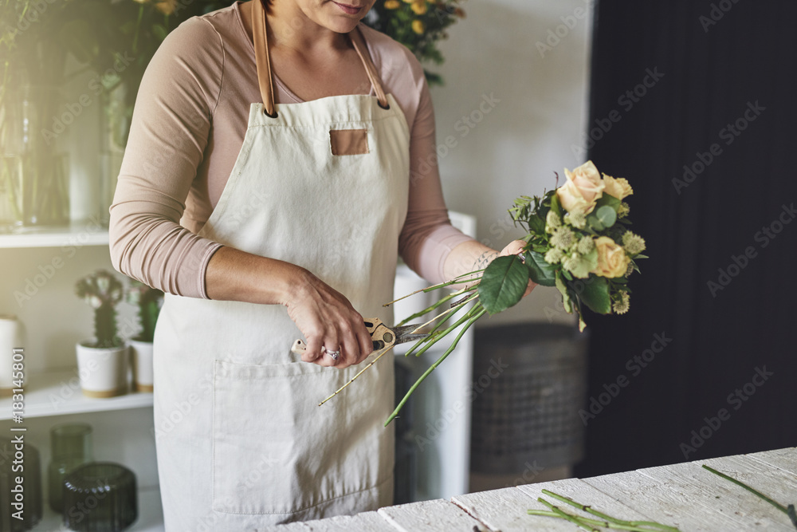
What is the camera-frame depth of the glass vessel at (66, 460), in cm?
193.6
